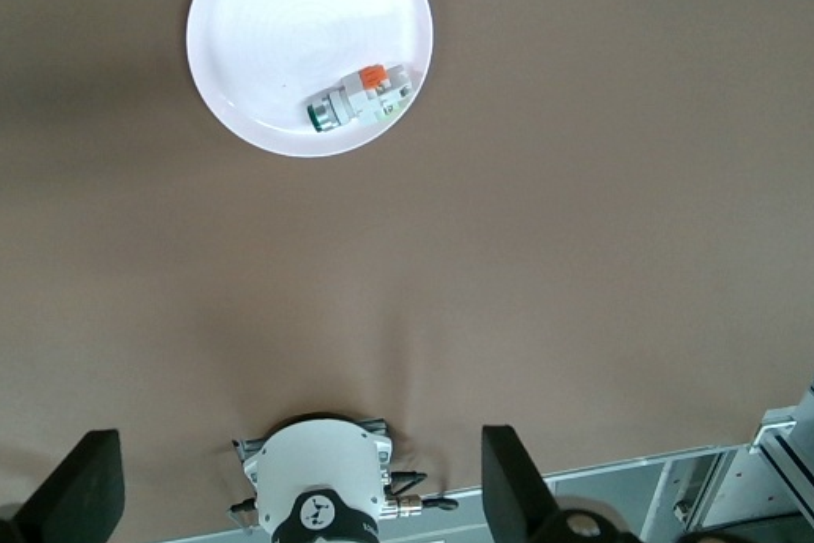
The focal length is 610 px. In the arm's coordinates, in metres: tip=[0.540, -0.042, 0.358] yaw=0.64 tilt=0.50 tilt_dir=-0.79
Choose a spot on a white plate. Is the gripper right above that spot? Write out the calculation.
White plate: at (309, 0)
Where the gripper would land: (283, 23)
Error right in the picture ≈ 0.021 m
Error up in the picture ≈ 0.016 m
Picture right, in the arm's axes = (cos(yaw), sin(yaw)) = (cos(0.64), sin(0.64)) = (0.802, 0.597)
Picture up, in the arm's axes = (-sin(yaw), cos(yaw)) = (-0.597, 0.802)
Move = error right · picture right + error up · picture up = 0.021 · (0.802, 0.597) + 0.016 · (-0.597, 0.802) = (0.007, 0.025) m
New position = tip + move = (0.540, -0.042) + (0.007, 0.025) = (0.547, -0.017) m
Distance to move = √(0.007² + 0.025²) = 0.026 m
Lined up (within 0.02 m)? 0.026 ≥ 0.02, so no
